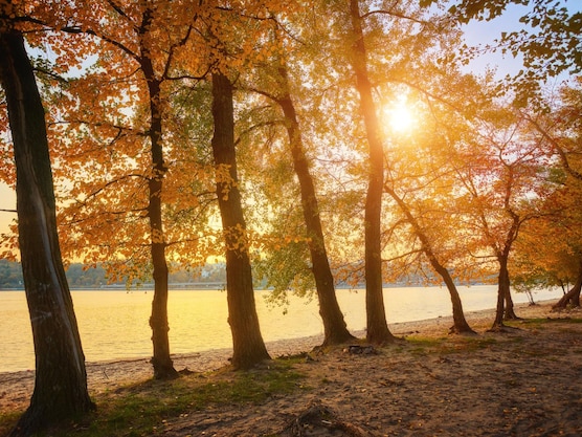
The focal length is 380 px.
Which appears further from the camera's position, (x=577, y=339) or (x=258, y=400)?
(x=577, y=339)

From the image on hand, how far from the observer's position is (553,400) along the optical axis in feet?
21.4

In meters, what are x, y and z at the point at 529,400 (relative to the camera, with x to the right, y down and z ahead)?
(4.15, 3.17, 6.59)

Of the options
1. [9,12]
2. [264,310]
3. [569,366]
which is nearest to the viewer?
[9,12]

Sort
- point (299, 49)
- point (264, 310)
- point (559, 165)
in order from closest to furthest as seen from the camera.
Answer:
point (299, 49), point (559, 165), point (264, 310)

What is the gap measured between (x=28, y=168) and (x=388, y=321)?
140 feet

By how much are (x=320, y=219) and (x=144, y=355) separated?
16345 millimetres

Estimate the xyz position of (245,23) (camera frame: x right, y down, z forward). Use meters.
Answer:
(-1.34, -5.75, 11.24)

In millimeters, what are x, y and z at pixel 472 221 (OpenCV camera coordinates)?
(8294, 141, 17289)

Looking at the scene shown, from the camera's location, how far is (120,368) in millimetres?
18839

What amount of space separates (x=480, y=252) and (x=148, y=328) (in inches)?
1450

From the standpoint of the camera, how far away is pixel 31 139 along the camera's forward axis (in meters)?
7.09

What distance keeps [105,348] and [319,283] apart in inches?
859

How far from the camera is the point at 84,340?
33.8 m

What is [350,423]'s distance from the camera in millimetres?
5618

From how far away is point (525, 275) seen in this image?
108 ft

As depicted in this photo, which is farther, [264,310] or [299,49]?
[264,310]

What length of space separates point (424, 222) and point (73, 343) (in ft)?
49.0

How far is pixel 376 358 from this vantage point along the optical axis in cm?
1127

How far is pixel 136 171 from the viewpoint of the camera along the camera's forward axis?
35.6ft

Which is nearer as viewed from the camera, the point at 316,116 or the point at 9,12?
the point at 9,12

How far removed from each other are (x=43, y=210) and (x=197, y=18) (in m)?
5.05

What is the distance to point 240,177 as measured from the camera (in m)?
16.5
